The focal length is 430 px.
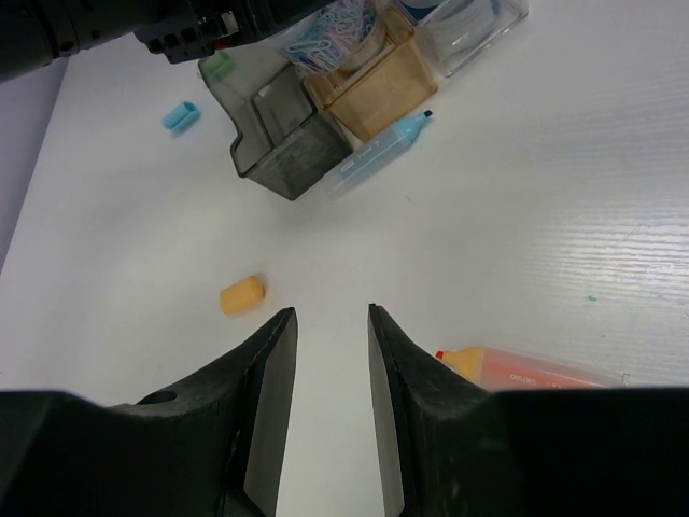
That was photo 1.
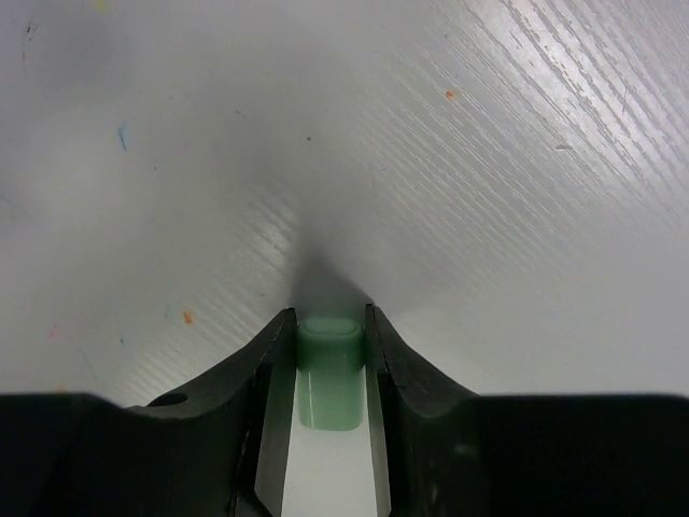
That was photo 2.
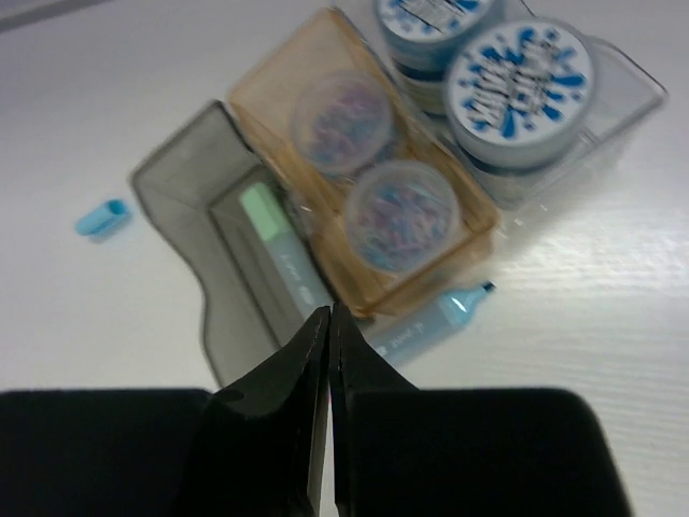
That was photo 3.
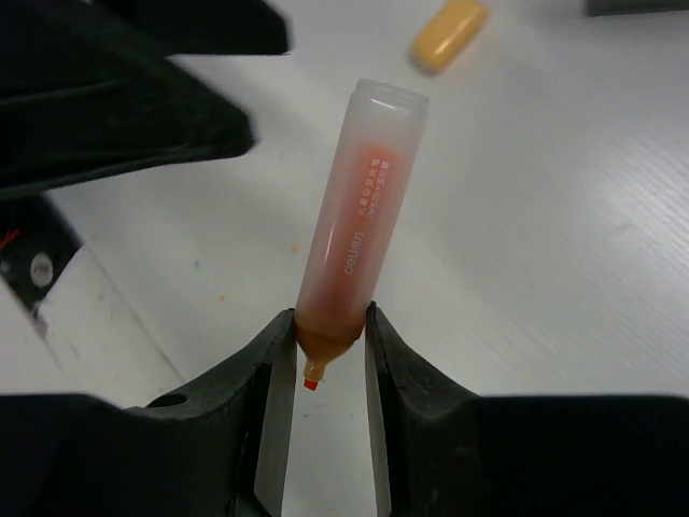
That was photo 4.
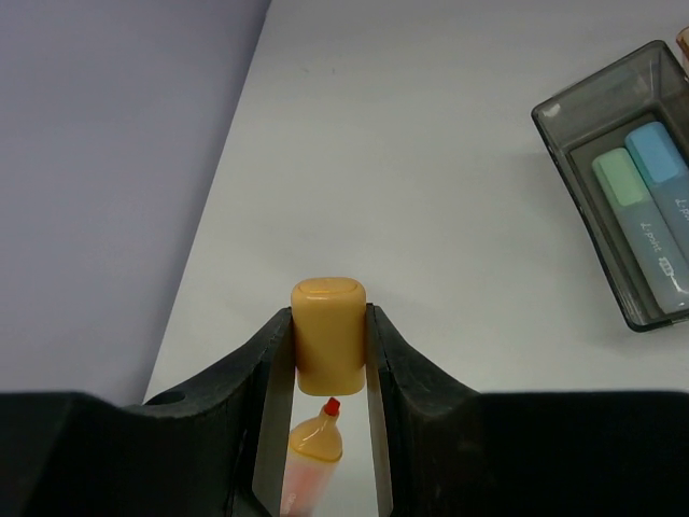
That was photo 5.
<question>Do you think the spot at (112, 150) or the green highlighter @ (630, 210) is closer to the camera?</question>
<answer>the green highlighter @ (630, 210)</answer>
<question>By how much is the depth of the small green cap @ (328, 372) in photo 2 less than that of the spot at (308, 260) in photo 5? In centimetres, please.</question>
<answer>34.4 cm</answer>
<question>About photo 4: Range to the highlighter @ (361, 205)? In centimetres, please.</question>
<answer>12.5 cm</answer>
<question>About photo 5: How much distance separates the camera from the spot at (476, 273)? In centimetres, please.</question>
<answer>35.6 cm</answer>
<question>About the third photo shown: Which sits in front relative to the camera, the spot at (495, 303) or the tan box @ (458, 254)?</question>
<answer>the tan box @ (458, 254)</answer>
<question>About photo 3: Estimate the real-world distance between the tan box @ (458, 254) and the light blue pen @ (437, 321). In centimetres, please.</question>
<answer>5.9 cm</answer>
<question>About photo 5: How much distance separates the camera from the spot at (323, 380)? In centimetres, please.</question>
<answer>14.0 cm</answer>
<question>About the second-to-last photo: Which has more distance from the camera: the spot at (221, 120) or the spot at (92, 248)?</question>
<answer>the spot at (92, 248)</answer>
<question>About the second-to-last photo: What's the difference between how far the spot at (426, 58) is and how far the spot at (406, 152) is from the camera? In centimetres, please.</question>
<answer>12.2 cm</answer>
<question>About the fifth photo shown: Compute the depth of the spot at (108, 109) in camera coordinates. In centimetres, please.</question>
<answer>53.5 cm</answer>
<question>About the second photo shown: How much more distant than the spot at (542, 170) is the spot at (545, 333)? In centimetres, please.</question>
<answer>2.3 cm</answer>
